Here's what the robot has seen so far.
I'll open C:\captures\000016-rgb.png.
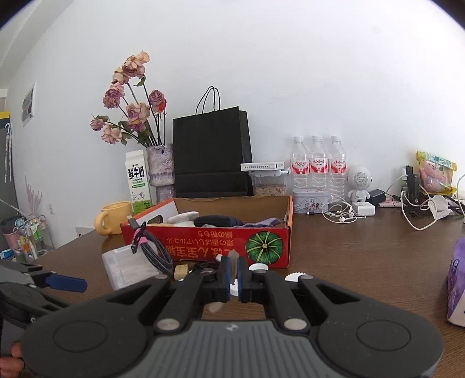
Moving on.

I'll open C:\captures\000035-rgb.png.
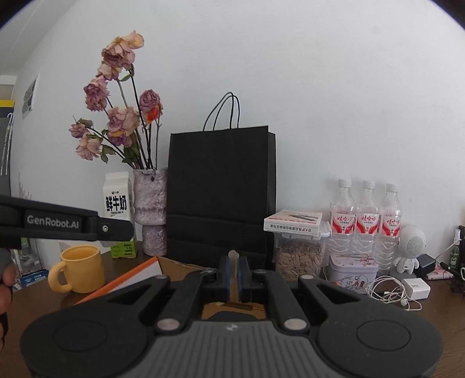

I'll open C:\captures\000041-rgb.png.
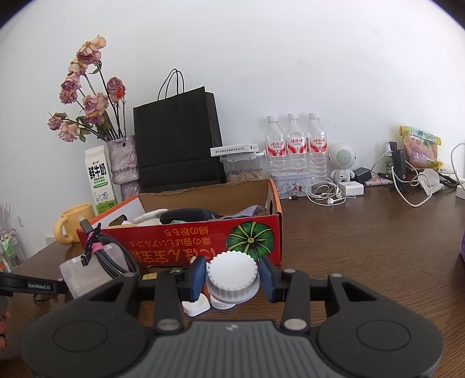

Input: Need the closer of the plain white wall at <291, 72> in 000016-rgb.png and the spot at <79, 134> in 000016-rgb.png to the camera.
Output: the plain white wall at <291, 72> in 000016-rgb.png
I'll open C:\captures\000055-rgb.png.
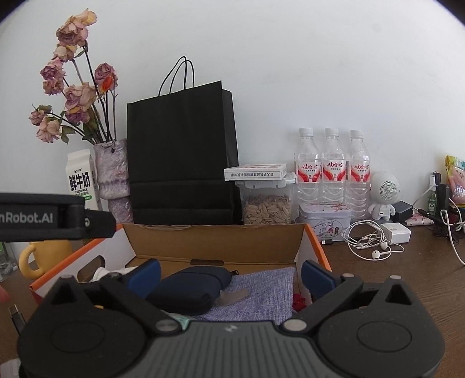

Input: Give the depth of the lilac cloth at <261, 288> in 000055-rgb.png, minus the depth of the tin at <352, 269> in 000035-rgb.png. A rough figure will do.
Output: -6 in
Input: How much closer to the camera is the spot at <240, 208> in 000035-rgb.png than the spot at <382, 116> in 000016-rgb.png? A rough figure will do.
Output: 4 in
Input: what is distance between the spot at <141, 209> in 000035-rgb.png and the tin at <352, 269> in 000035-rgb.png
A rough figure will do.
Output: approximately 20 in
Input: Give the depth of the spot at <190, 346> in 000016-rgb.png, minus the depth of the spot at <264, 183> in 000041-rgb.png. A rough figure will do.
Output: -16 in
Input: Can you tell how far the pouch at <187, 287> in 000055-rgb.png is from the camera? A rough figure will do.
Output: approximately 8 in
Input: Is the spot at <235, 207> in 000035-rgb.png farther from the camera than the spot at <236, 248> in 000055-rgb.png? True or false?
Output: true
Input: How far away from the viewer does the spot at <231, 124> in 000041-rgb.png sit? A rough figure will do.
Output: approximately 25 in
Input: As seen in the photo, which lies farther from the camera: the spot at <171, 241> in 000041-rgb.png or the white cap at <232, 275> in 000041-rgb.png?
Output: the spot at <171, 241> in 000041-rgb.png
